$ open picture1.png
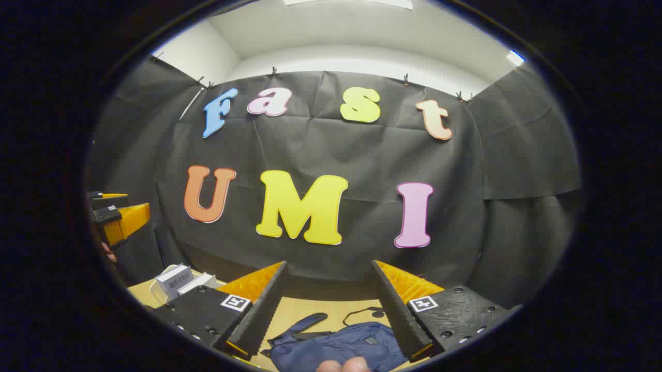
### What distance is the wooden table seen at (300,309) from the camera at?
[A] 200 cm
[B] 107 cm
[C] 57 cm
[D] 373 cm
[C]

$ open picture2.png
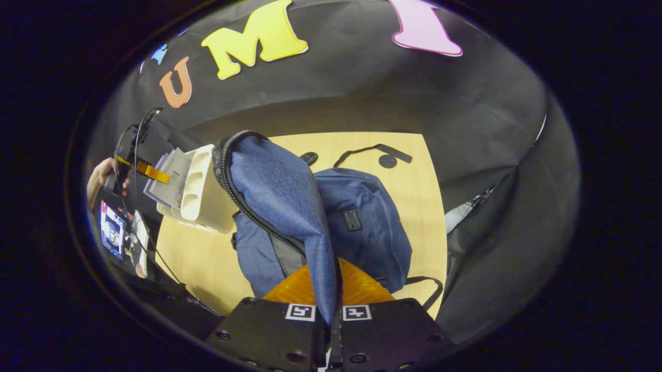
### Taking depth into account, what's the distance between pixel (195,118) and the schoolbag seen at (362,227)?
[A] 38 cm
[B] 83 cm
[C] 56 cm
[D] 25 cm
[B]

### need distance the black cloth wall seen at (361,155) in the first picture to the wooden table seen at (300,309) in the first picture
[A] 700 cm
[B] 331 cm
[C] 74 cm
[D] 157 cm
[C]

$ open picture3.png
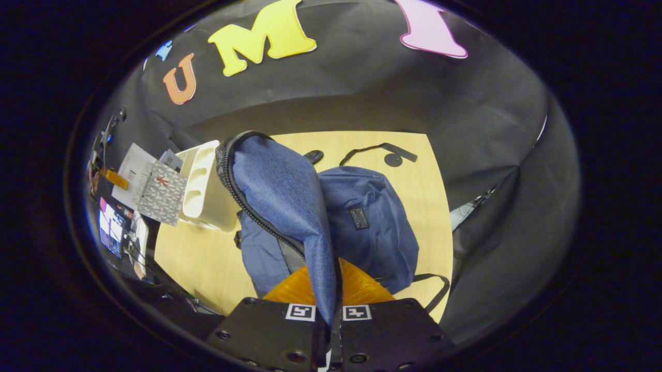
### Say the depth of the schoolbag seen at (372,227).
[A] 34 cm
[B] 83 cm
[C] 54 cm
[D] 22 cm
[A]

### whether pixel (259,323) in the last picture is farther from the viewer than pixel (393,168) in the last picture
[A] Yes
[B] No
[B]

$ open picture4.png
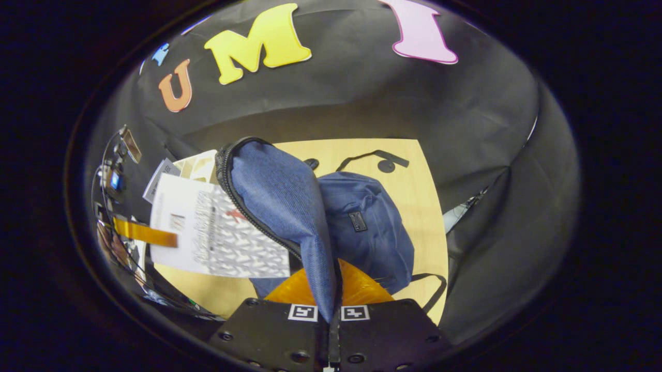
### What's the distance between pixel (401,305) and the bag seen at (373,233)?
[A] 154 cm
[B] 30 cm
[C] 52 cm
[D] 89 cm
[B]

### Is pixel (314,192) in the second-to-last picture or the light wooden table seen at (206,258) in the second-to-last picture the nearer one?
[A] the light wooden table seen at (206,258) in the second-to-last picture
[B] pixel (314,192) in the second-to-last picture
[B]

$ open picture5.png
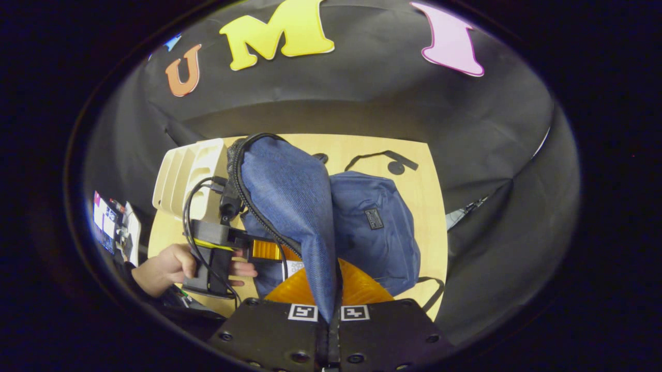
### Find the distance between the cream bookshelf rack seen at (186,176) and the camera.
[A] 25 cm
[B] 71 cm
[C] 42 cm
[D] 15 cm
[C]

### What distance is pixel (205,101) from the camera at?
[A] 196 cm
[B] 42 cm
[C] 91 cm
[B]

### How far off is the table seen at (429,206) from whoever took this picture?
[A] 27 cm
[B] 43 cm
[B]

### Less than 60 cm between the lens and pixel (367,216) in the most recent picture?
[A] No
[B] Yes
[B]

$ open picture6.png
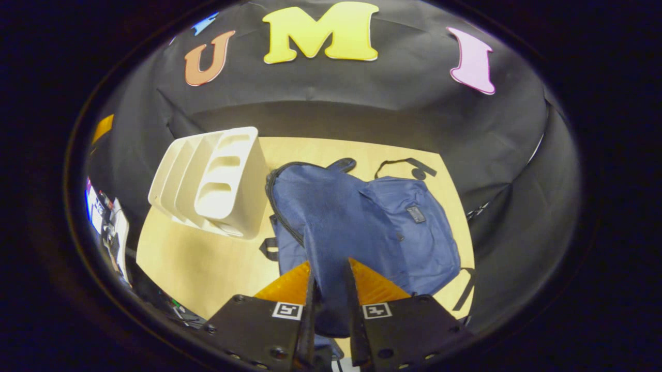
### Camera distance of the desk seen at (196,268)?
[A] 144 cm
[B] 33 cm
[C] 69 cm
[B]

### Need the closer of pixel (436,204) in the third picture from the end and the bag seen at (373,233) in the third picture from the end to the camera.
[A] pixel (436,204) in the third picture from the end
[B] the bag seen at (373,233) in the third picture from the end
[B]

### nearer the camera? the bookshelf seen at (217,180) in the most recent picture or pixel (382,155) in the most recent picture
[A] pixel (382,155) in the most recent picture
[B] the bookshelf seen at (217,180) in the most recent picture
[B]

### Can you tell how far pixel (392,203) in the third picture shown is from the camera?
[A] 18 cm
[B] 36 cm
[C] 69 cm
[B]

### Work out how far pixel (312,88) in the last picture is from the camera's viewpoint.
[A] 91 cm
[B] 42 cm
[B]

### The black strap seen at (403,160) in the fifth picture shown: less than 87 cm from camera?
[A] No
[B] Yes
[B]

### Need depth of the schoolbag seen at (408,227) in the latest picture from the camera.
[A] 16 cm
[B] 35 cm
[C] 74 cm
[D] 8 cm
[B]

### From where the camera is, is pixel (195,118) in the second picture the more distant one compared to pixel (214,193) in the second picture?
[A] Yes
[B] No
[A]

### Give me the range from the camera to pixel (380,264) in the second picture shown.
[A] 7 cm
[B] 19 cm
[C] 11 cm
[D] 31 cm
[D]

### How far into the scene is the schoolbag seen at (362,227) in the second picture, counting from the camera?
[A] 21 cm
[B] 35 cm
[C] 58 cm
[B]

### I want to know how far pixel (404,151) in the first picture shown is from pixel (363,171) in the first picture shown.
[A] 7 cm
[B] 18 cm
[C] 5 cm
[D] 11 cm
[B]

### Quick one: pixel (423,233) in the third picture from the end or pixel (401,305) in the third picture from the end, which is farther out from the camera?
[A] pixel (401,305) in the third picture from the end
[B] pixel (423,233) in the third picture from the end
[B]

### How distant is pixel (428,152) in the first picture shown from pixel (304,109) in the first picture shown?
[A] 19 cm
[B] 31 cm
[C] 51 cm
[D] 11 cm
[C]

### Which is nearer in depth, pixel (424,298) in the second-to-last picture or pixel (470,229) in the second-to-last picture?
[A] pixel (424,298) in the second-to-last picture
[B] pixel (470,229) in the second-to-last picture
[A]

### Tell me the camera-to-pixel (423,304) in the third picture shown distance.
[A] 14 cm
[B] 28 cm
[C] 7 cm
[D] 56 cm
[B]

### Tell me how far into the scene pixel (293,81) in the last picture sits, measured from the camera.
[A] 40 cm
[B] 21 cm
[A]

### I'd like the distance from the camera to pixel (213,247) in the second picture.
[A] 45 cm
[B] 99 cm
[A]

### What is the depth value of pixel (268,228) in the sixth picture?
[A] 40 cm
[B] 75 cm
[A]

